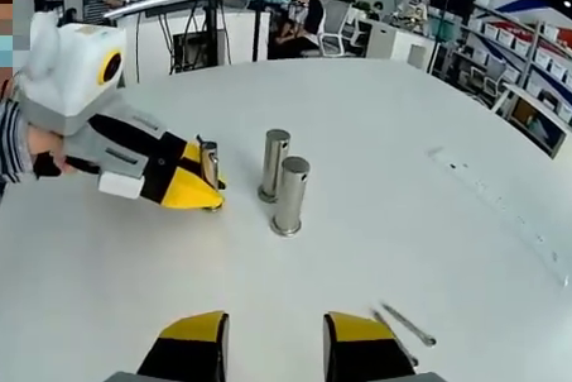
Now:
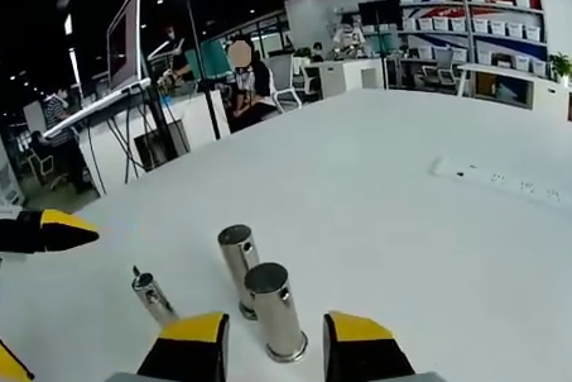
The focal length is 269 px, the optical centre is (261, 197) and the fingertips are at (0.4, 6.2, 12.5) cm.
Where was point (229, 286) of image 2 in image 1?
[257, 174]
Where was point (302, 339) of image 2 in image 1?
[298, 223]
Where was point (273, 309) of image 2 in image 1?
[293, 188]
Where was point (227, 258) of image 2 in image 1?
[267, 149]
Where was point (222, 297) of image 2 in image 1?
[247, 181]
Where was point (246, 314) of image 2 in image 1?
[263, 197]
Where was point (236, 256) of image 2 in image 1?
[275, 149]
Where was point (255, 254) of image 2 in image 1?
[286, 153]
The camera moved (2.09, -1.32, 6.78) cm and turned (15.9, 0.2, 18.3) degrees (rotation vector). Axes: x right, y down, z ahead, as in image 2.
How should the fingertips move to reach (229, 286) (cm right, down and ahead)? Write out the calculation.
In image 1: (257, 174)
Lens distortion: too large to triangulate
Depth: about 19.9 cm
Right of the camera: about -2.5 cm
Down from the camera: about 6.9 cm
Offset = (right, down, depth) - fingertips = (-2.5, 6.9, 19.9) - (0.4, 6.2, 12.5) = (-2.9, 0.7, 7.4) cm
Between the fingers? no
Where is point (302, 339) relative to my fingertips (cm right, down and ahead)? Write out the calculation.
In image 1: (298, 223)
Lens distortion: too large to triangulate
Depth: about 13.9 cm
Right of the camera: about 2.4 cm
Down from the camera: about 8.3 cm
Offset = (right, down, depth) - fingertips = (2.4, 8.3, 13.9) - (0.4, 6.2, 12.5) = (2.0, 2.1, 1.4) cm
Between the fingers? no
